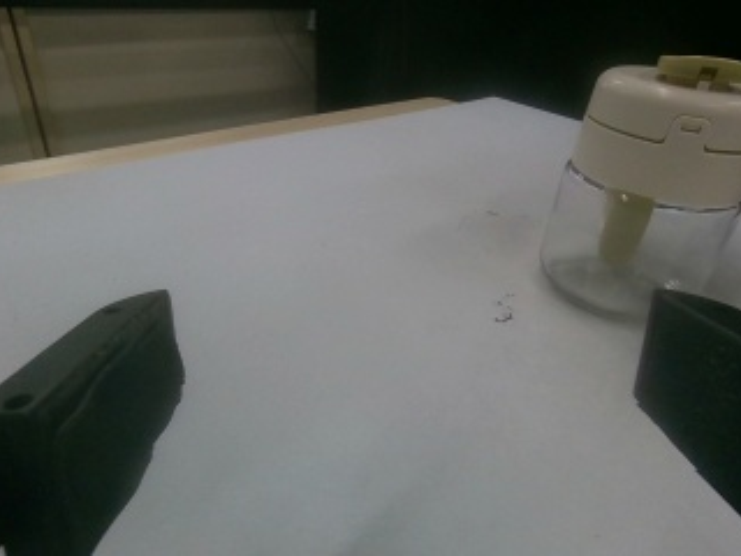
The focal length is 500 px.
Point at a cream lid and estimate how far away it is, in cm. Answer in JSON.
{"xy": [681, 121], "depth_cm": 21.4}
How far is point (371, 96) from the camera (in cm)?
137.2
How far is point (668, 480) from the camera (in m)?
0.186
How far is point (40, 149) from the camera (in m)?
1.279
